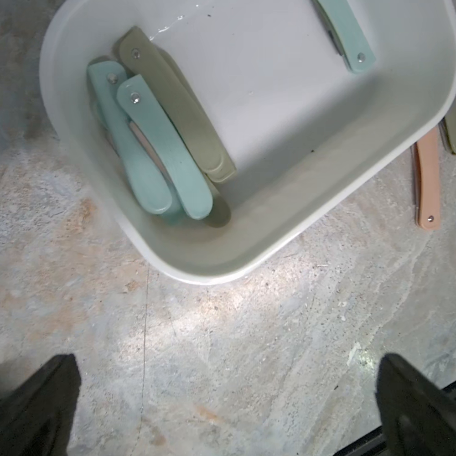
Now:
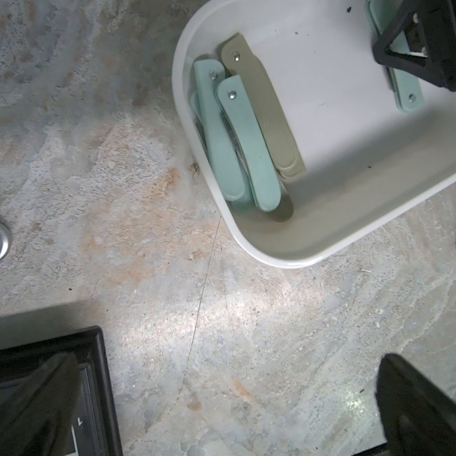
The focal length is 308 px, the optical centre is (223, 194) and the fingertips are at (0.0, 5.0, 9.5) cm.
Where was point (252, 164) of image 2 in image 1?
[173, 172]
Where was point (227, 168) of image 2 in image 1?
[146, 181]
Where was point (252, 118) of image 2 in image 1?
[165, 121]
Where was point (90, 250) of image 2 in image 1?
[7, 305]
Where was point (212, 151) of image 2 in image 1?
[126, 165]
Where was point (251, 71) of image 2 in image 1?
[154, 67]
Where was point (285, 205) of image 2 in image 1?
[220, 209]
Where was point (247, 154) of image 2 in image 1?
[166, 162]
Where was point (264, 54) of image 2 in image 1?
[173, 46]
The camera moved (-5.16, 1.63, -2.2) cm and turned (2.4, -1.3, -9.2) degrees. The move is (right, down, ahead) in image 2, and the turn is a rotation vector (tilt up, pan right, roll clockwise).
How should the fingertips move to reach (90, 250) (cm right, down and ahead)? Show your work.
Match in image 1: (7, 305)
Lens distortion: small
Without the rotation = (7, 305) rotated by (-2.4, 1.3, 9.2) degrees = (-1, 282)
Shift in x = -1 - 90 = -91 px
Pixels from centre = -1 - 223 = -224 px
Depth = (focal length · move right - pixels from centre · move ahead) / shift = (308 · (-5.16) - (-224) · (-2.2)) / (-91) = (-1589.28 - 492.8) / (-91) = -2082.08 / (-91) = 22.9 cm
Right of the camera ≈ -9.9 cm
Down from the camera ≈ 3.9 cm
Offset = (right, down, depth) - fingertips = (-9.9, 3.9, 22.9) - (0.0, 5.0, 9.5) = (-9.9, -1.1, 13.4) cm
Would closing now pinch that exact spot? no
